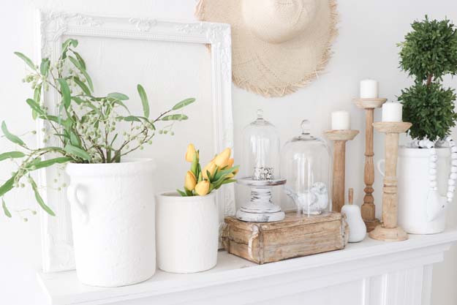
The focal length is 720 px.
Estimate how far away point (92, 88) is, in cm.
157.8
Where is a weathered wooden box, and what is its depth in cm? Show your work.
Pixel: (284, 236)
Opposite edges: (223, 242), (347, 232)
Size in pixels = √((347 − 223)² + (242 − 232)²) = 124 px
Actual size ≈ 29.0 cm
Distance from the camera = focal length × actual size / size in pixels = 720 × 29.0 / 124 = 168.4 cm
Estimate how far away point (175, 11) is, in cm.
169.2
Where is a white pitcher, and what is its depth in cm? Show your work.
Pixel: (420, 191)
Opposite edges: (419, 148), (423, 233)
Size in pixels = √((423 − 419)² + (233 − 148)²) = 85 px
Actual size ≈ 22.1 cm
Distance from the camera = focal length × actual size / size in pixels = 720 × 22.1 / 85 = 187.2 cm
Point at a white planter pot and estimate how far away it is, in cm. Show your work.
Pixel: (113, 221)
Opposite edges: (110, 164), (116, 284)
Size in pixels = √((116 − 110)² + (284 − 164)²) = 120 px
Actual size ≈ 24.7 cm
Distance from the camera = focal length × actual size / size in pixels = 720 × 24.7 / 120 = 148.2 cm
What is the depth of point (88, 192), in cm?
147.3
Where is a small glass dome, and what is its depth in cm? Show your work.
Pixel: (307, 171)
Opposite edges: (302, 121), (311, 213)
Size in pixels = √((311 − 302)² + (213 − 121)²) = 92 px
Actual size ≈ 23.3 cm
Distance from the camera = focal length × actual size / size in pixels = 720 × 23.3 / 92 = 182.3 cm
